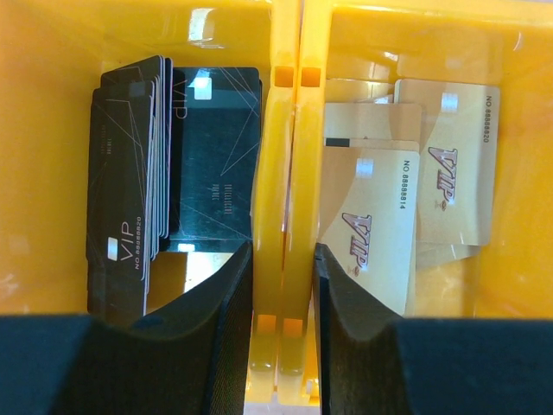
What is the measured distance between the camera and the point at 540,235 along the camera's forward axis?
161 millimetres

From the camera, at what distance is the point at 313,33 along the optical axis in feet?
0.425

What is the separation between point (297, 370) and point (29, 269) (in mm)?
123

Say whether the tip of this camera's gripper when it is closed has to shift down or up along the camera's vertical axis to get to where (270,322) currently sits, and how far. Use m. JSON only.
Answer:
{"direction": "down", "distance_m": 0.022}

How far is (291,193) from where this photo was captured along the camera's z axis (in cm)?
13.0

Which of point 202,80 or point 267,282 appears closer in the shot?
point 267,282

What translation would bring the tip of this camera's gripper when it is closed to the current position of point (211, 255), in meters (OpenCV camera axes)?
(-0.037, 0.006, 0.044)

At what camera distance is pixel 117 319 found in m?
0.191

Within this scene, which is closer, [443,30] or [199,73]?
[443,30]

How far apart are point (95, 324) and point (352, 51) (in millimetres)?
162

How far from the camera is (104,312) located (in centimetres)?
19.4

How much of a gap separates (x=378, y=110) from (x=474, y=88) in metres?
0.055

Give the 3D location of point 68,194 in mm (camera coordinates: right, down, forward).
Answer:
(-101, -6, 187)

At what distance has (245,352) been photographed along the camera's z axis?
0.115 meters

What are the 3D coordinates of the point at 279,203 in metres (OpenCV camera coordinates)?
(0.001, -0.001, 0.130)

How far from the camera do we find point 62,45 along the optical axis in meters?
0.174

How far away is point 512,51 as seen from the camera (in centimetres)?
15.1

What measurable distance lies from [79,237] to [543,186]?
226 mm

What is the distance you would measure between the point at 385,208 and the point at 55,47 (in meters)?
0.169

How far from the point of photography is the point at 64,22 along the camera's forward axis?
0.170 metres

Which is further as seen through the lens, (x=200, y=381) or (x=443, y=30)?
(x=443, y=30)

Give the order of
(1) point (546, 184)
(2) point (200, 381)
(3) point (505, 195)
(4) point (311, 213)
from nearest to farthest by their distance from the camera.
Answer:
(2) point (200, 381)
(4) point (311, 213)
(1) point (546, 184)
(3) point (505, 195)

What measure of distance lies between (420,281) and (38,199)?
0.201 m

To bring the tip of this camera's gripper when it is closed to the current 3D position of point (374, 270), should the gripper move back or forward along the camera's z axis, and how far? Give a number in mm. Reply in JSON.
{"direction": "forward", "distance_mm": 33}

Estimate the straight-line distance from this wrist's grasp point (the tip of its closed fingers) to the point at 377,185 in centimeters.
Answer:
6.4

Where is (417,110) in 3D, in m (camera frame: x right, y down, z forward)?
(0.075, -0.051, 0.190)

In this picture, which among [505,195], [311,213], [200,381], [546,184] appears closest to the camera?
[200,381]
